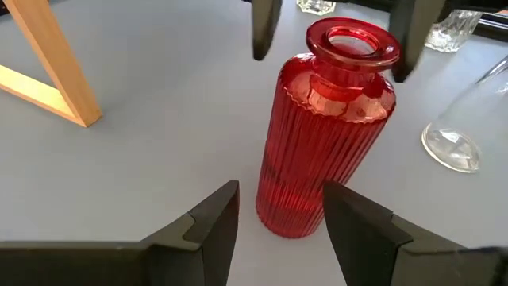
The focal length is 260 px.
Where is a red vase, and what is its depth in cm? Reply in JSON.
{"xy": [334, 102], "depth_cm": 9.7}
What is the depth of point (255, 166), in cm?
21.5
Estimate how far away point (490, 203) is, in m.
0.213
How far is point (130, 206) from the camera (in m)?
0.182
